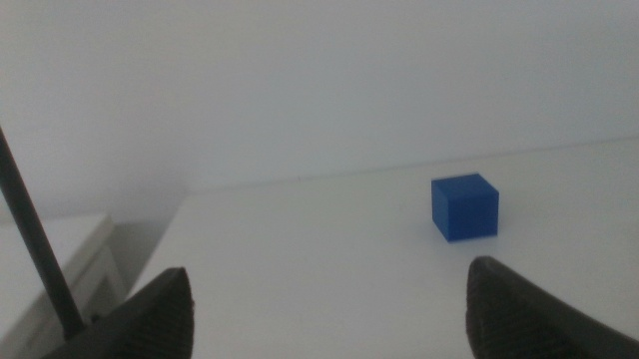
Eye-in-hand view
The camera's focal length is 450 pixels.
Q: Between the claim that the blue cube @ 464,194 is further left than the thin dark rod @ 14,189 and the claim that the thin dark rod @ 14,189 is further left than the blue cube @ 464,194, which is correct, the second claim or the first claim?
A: The second claim.
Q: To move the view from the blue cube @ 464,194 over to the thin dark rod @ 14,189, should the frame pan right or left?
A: Left.
